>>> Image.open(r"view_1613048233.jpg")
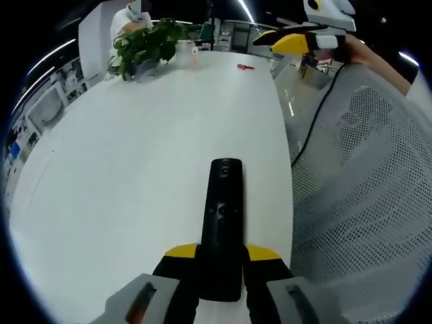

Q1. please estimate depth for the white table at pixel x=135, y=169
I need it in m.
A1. 0.173m

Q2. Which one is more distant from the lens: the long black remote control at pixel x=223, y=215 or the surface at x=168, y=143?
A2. the surface at x=168, y=143

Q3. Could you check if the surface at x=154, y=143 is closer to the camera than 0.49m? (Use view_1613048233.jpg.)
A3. yes

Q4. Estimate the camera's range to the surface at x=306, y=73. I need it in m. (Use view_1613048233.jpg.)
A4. 3.336m

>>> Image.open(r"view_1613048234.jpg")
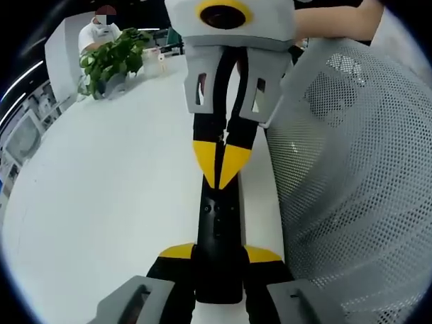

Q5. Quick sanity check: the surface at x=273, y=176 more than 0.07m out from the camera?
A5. yes

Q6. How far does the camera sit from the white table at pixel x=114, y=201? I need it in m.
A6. 0.155m

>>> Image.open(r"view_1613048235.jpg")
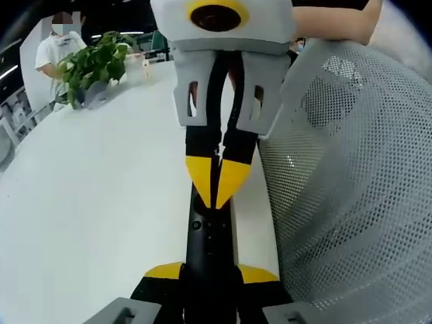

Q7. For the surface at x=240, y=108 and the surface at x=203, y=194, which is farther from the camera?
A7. the surface at x=203, y=194

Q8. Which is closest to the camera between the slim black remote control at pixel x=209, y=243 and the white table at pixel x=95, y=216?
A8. the slim black remote control

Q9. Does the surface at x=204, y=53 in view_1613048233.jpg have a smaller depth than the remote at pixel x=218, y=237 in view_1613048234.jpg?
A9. no

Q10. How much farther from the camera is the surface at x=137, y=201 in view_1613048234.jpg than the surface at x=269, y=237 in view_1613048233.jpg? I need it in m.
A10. 0.021m

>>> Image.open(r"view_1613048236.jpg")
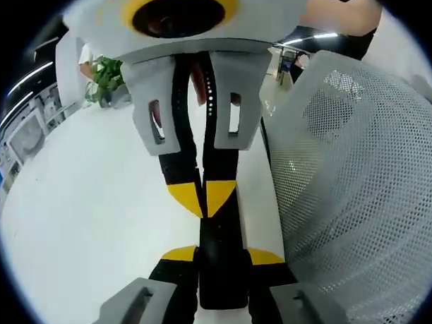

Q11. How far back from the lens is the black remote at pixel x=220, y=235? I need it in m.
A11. 0.115m

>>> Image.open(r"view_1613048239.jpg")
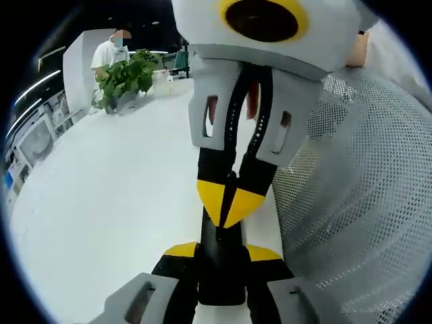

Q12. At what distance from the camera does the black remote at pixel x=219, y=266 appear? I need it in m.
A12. 0.096m

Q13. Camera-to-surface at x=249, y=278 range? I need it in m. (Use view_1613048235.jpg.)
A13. 0.073m

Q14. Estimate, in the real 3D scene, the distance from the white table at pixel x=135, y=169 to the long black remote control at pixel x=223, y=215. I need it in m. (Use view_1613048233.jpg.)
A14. 0.141m

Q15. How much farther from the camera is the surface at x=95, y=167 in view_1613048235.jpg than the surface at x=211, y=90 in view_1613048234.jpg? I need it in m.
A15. 0.098m

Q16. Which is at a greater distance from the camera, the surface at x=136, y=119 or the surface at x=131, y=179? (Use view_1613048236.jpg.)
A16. the surface at x=131, y=179

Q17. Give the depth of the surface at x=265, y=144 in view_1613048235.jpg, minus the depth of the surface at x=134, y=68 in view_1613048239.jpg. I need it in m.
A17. -0.151m

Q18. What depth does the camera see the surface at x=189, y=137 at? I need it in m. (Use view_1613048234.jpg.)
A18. 0.231m

